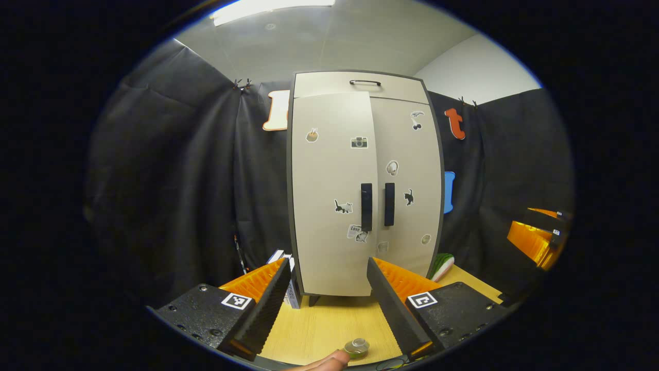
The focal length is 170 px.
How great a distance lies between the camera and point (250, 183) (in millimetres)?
851

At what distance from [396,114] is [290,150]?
0.355 m

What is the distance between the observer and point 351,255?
17.85 inches

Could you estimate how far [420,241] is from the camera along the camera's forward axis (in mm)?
455

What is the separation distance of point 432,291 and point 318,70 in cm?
71.7

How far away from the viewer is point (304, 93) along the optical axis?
0.477 m

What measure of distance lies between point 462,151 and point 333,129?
81.4 centimetres

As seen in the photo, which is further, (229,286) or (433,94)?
(433,94)

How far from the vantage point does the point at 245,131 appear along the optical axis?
2.744 feet

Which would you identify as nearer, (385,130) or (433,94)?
(385,130)

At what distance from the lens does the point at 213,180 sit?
0.641 m

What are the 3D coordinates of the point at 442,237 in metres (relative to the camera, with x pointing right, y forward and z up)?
(0.677, 0.770, -0.337)

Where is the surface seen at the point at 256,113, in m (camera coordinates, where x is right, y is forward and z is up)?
(-0.438, 0.828, 0.508)

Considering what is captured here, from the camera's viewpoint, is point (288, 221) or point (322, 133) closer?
point (322, 133)

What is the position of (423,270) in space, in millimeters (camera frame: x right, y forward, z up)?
(353, 467, -351)

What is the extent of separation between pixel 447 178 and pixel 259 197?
1.035 metres

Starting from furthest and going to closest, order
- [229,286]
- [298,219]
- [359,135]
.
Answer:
1. [298,219]
2. [359,135]
3. [229,286]

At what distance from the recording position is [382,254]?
472mm

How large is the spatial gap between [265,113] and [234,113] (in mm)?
201

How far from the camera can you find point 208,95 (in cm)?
51.2

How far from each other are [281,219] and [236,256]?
0.373m

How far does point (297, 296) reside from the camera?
1.764 feet

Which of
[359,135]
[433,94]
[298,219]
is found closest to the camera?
[359,135]
